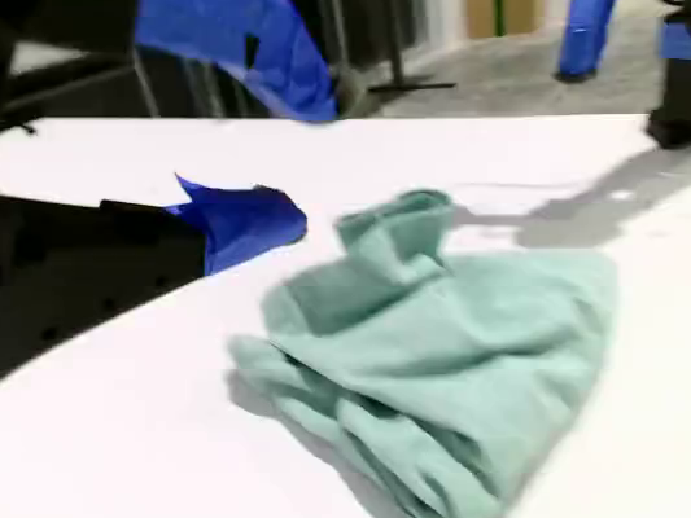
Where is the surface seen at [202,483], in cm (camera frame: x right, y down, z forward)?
(-4.9, 8.4, 19.9)

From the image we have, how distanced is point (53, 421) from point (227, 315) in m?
0.086

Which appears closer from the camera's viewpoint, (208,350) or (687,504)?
(687,504)

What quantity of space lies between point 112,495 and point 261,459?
5.4 centimetres

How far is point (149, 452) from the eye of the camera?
21.8 centimetres

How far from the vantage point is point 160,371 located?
0.856 ft

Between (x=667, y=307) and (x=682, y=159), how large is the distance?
0.444 ft

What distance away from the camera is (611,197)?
11.60 inches

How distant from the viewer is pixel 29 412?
0.837 feet

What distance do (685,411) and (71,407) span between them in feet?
0.775

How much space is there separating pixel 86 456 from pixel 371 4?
7.320 ft

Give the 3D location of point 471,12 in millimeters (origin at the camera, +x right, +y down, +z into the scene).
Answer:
(581, -1259, 2541)

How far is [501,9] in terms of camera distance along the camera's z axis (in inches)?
97.85

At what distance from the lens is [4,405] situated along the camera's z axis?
0.263 meters

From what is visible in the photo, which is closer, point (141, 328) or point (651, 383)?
point (651, 383)

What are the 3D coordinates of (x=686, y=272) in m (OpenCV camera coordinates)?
(0.140, 0.006, 0.233)

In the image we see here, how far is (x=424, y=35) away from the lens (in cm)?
244.8

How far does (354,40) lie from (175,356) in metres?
2.114

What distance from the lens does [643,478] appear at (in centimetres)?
16.8

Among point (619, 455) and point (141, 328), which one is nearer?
point (619, 455)

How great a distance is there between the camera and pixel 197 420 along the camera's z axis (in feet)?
0.747
